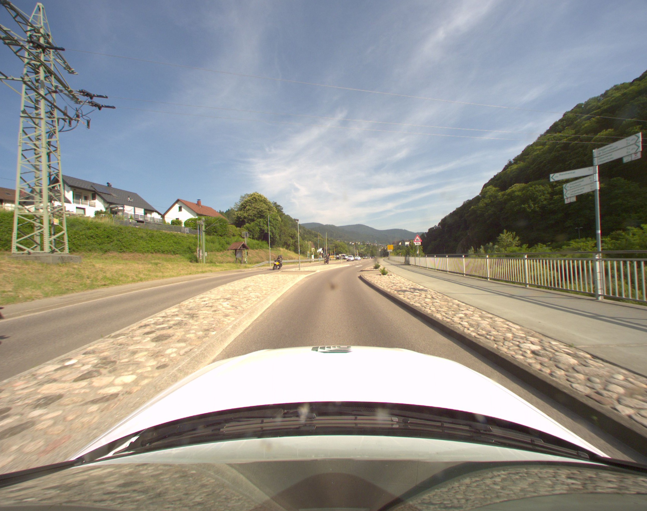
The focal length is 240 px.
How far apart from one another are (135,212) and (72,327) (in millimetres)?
52777

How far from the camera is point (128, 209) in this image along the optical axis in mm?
47967

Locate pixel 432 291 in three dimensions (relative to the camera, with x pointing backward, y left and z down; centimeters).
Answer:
(-877, -380, 135)

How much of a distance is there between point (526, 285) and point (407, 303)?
500 centimetres

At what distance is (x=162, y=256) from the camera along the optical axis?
3680cm

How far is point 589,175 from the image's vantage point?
20.5 feet

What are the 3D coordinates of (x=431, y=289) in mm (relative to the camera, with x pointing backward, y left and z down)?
(-9481, -4036, 1367)

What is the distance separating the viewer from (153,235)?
135 feet

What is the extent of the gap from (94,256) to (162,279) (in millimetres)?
20074

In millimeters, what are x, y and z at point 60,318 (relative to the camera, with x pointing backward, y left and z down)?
(-6147, 6794, 1611)

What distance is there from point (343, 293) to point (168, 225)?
211ft

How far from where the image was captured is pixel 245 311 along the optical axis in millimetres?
5775

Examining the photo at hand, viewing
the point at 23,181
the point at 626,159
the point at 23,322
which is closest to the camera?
the point at 23,322

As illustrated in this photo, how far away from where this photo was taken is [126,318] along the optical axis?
5.92m

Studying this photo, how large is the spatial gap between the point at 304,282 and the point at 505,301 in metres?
11.0

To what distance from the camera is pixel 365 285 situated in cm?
1262

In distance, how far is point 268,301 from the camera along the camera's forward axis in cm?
781

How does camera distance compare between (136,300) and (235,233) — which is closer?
(136,300)

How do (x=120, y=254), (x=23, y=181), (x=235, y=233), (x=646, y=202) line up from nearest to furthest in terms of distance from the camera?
(x=23, y=181), (x=120, y=254), (x=235, y=233), (x=646, y=202)

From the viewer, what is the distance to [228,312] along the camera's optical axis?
18.3ft

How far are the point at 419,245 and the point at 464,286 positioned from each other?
15993 millimetres

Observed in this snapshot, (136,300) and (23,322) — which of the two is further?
(136,300)
